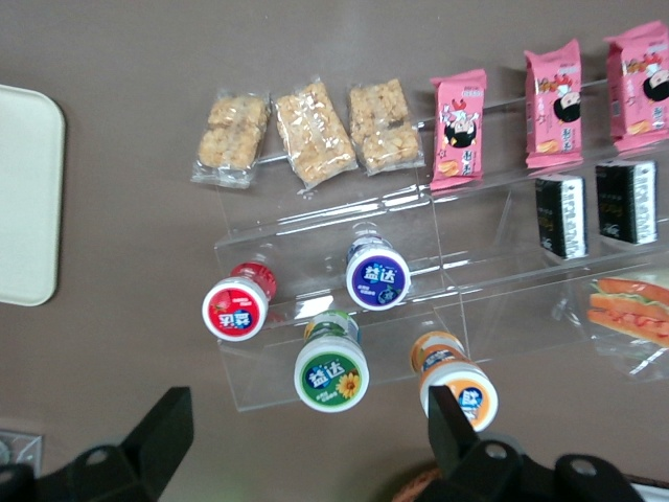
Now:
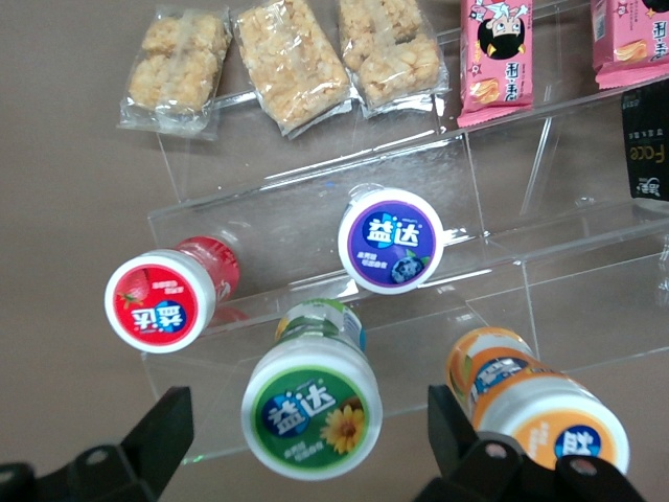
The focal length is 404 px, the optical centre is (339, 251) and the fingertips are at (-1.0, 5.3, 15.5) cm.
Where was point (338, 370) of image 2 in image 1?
[346, 354]
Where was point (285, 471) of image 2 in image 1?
[316, 406]
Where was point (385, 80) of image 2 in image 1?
[380, 157]
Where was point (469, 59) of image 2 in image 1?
[438, 146]
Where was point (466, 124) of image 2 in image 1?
[435, 188]
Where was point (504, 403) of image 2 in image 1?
[434, 375]
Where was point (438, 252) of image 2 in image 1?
[406, 286]
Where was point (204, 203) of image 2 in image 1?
[252, 238]
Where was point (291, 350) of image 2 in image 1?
[321, 343]
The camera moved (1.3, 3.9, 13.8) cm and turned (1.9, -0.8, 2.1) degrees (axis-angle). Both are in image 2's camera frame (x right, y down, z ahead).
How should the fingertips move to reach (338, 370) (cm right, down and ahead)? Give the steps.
Match in image 1: (346, 354)
Lens distortion: small
Without the rotation = (346, 354) rotated by (-1.9, 0.8, -2.1) degrees = (356, 368)
Shift in x = 356 − 338 = 18 px
Pixels from centre = 356 − 339 = 17 px
Depth = (focal length × move right − pixels from centre × move ahead) ÷ shift = (404 × 1.3 − 17 × 13.8) ÷ 18 = (525.2 − 234.6) ÷ 18 = 290.6 ÷ 18 = 16.1 cm
Right of the camera = (x − centre x) × depth ÷ focal length = (338 − 339) × 16.1 ÷ 404 = 0.0 cm
Down from the camera = (y − centre y) × depth ÷ focal length = (370 − 251) × 16.1 ÷ 404 = 4.7 cm
Offset = (right, down, depth) − fingertips = (0.0, 4.7, 16.1) − (-1.0, 5.3, 15.5) = (1.0, -0.6, 0.6) cm
Would closing now pinch that exact spot? maybe
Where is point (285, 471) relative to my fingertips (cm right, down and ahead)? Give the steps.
Match in image 1: (316, 406)
Lens distortion: small
Without the rotation = (316, 406) rotated by (-1.9, 0.8, -2.1) degrees = (327, 422)
Shift in y = 422 − 471 = -49 px
Pixels from centre = 422 − 251 = 171 px
Depth = (focal length × move down − pixels from centre × move ahead) ÷ shift = (404 × 3.9 − 171 × 13.8) ÷ (-49) = (1575.6 − 2359.8) ÷ (-49) = -784.2 ÷ (-49) = 16.0 cm
Right of the camera = (x − centre x) × depth ÷ focal length = (285 − 339) × 16.0 ÷ 404 = -2.1 cm
Down from the camera = (y − centre y) × depth ÷ focal length = (471 − 251) × 16.0 ÷ 404 = 8.7 cm
Offset = (right, down, depth) − fingertips = (-2.1, 8.7, 16.0) − (-1.0, 5.3, 15.5) = (-1.1, 3.4, 0.5) cm
Would closing now pinch that exact spot? no
